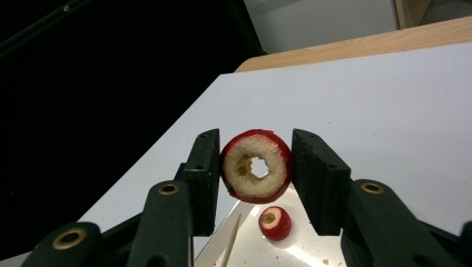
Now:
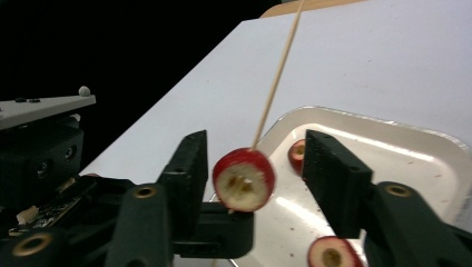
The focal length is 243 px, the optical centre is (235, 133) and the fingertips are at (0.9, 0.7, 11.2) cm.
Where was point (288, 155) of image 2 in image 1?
[259, 223]
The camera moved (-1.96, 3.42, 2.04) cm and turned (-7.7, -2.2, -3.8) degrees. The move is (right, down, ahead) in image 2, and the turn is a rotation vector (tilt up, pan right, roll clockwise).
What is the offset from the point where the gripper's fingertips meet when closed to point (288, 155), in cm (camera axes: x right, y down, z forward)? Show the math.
Same point in image 1: (259, 223)
Lens distortion: small
Without the rotation = (259, 223) rotated by (7.7, 2.2, 3.8) degrees = (263, 189)
Shift in y = 189 - 155 = 34 px
Pixels from centre = 189 - 133 = 56 px
Depth = (focal length * move down - pixels from centre * move ahead) / shift = (243 * 3.42 - 56 * 2.04) / 34 = (831.06 - 114.24) / 34 = 716.82 / 34 = 21.1 cm
Right of the camera = (x - centre x) * depth / focal length = (288 - 235) * 21.1 / 243 = 4.6 cm
Down from the camera = (y - centre y) * depth / focal length = (155 - 133) * 21.1 / 243 = 1.9 cm
Offset = (right, down, depth) - fingertips = (4.6, 1.9, 21.1) - (0.9, 0.7, 11.2) = (3.7, 1.2, 9.9) cm
Between the fingers? no
